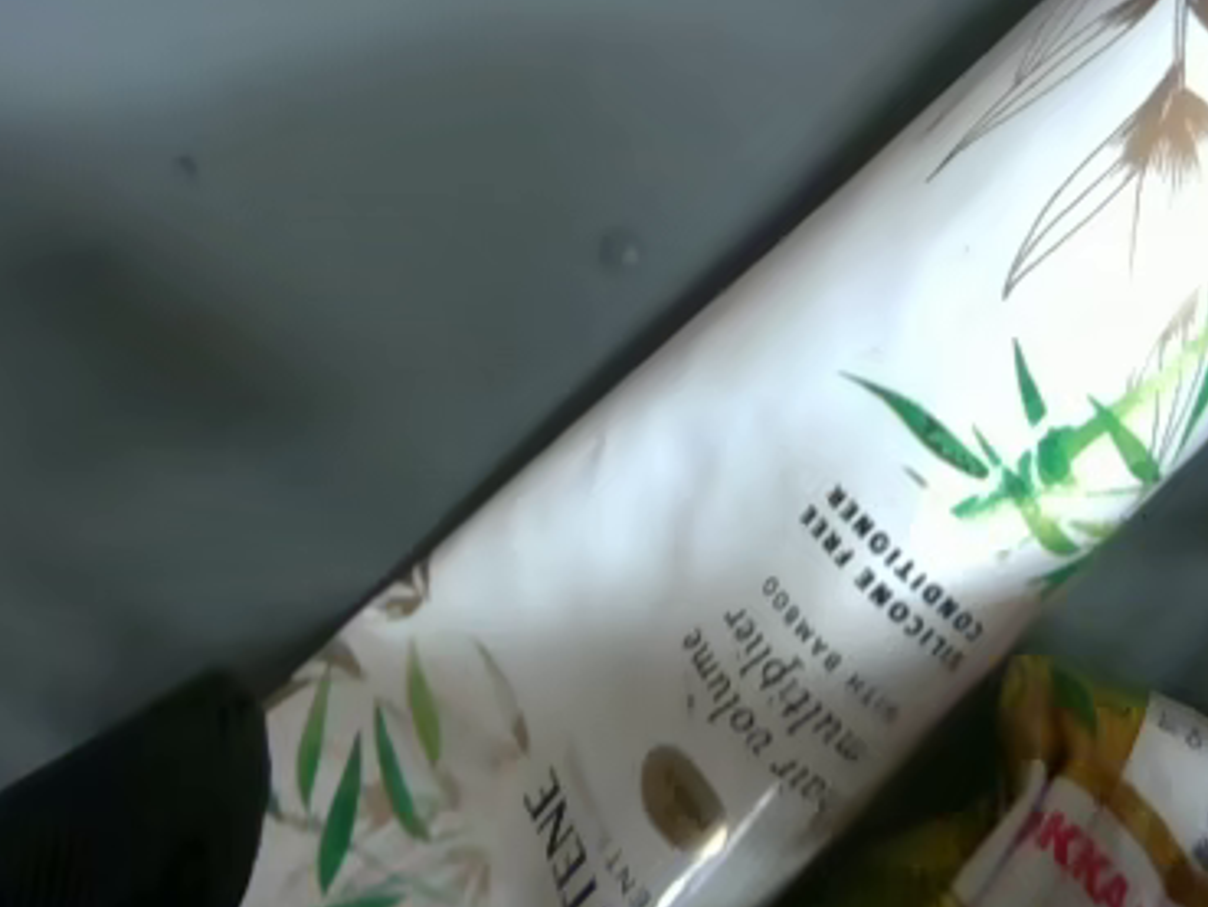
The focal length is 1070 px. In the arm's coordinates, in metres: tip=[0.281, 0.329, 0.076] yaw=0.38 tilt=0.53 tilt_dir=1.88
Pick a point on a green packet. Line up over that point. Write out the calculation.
Green packet: pixel (1088, 856)
Where the gripper would land: (716, 679)
Offset right in the picture ≈ 0.037 m
Offset up in the picture ≈ -0.015 m
Picture right, in the arm's axes = (cos(yaw), sin(yaw)) = (cos(0.38), sin(0.38)) = (0.929, 0.371)
Picture up, in the arm's axes = (-sin(yaw), cos(yaw)) = (-0.371, 0.929)
Move = offset right × picture right + offset up × picture up = 0.037 × (0.929, 0.371) + (-0.015) × (-0.371, 0.929) = (0.040, 0.000) m
Goal = tip + move = (0.281, 0.329) + (0.040, 0.000) = (0.321, 0.329) m
Distance to move = √(0.040² + 0.000²) = 0.040 m
Lined up before moving (within 0.02 m)? 0.040 ≥ 0.02, so no
